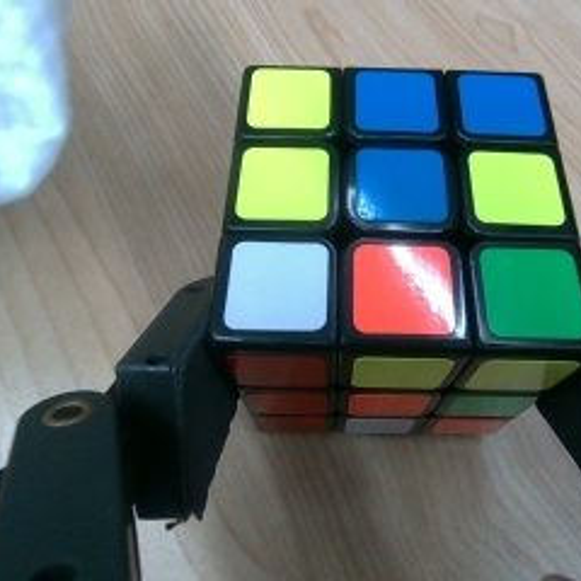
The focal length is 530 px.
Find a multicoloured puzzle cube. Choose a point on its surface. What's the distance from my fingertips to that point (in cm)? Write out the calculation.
Where the fingertips would meet: pixel (374, 320), depth ≈ 11.2 cm
Multicoloured puzzle cube: pixel (403, 320), depth ≈ 6.6 cm
Ahead = object depth - fingertip depth = 6.6 - 11.2 = -4.6 cm
Right of the fingertips ≈ 0.0 cm
Down from the fingertips ≈ -0.3 cm
Distance = sqrt(ahead^2 + right^2 + down^2) = sqrt((-4.6)^2 + 0.0^2 + (-0.3)^2) = 4.6 cm
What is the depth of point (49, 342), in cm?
12.9
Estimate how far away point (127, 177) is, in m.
0.151
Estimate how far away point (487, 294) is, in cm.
6.7
